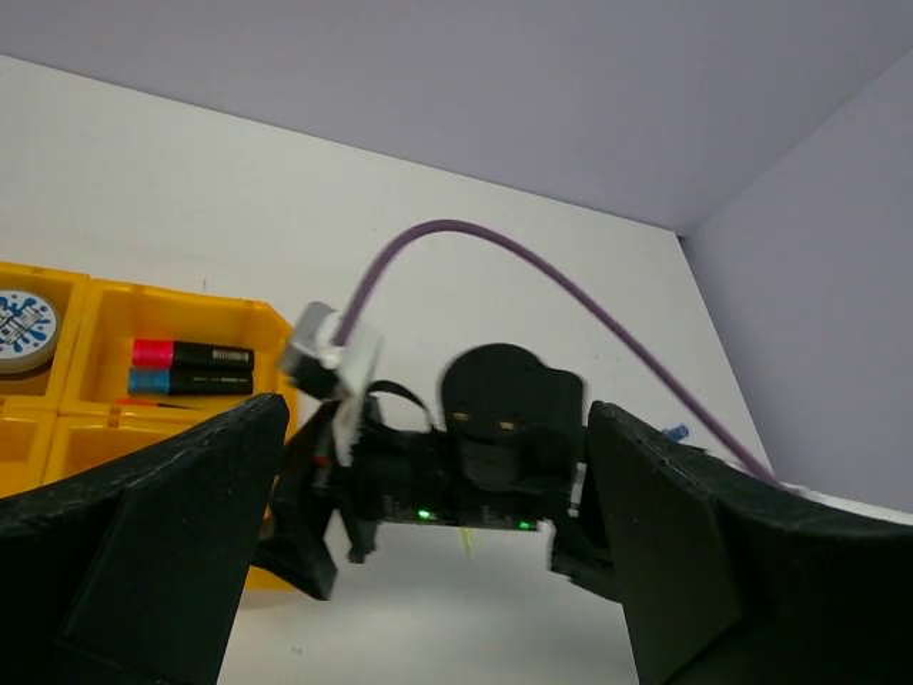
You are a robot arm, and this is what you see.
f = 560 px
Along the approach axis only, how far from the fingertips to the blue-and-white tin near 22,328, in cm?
18.8 cm
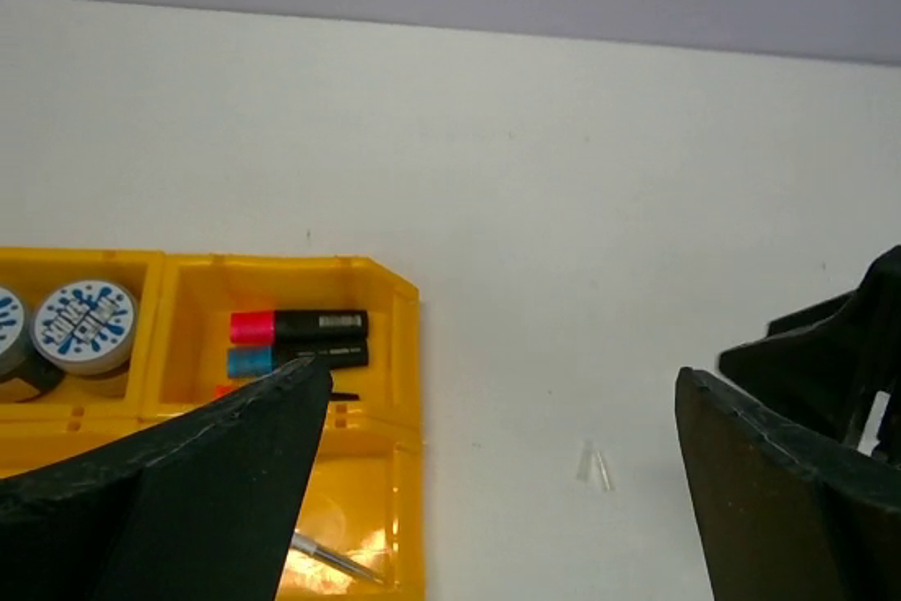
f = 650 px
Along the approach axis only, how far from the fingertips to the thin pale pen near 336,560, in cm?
6.5 cm
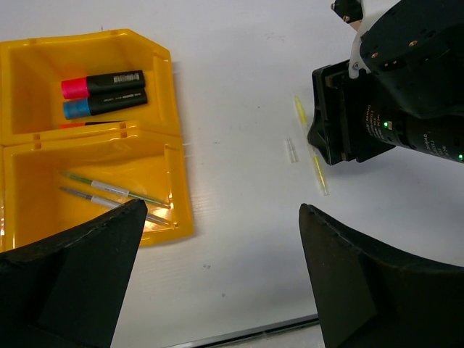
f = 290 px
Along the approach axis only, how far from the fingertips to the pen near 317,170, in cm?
17.0 cm
